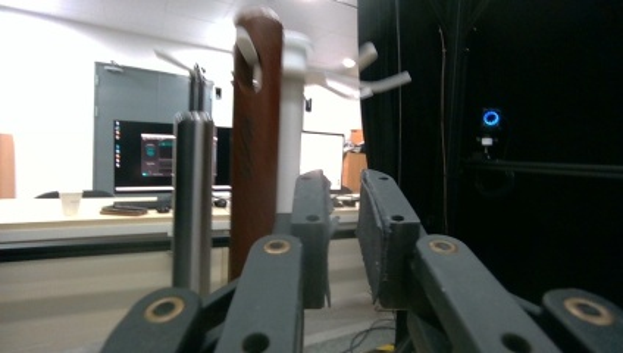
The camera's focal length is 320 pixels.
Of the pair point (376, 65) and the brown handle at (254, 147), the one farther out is point (376, 65).
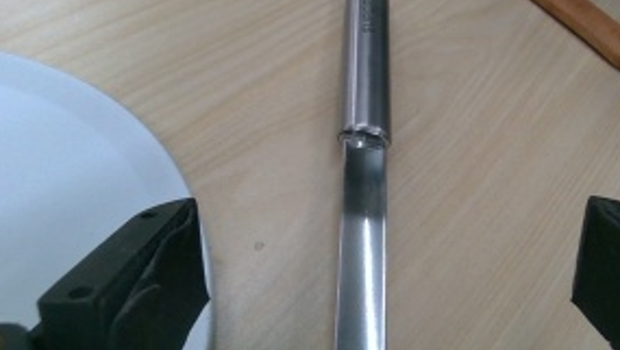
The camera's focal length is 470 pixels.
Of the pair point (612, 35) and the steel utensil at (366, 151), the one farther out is point (612, 35).
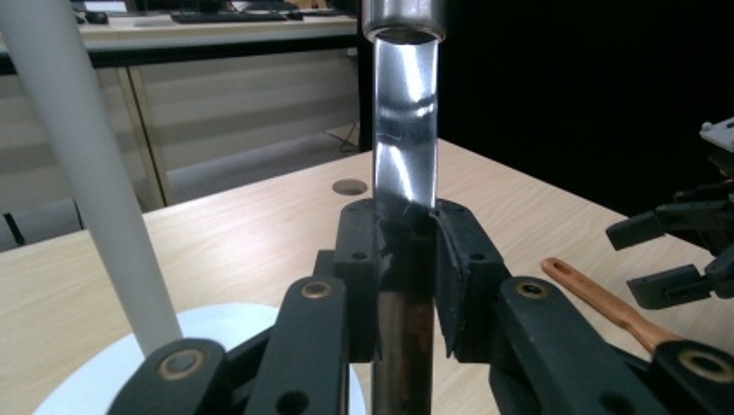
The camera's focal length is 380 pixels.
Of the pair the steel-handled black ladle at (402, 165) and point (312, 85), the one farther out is point (312, 85).
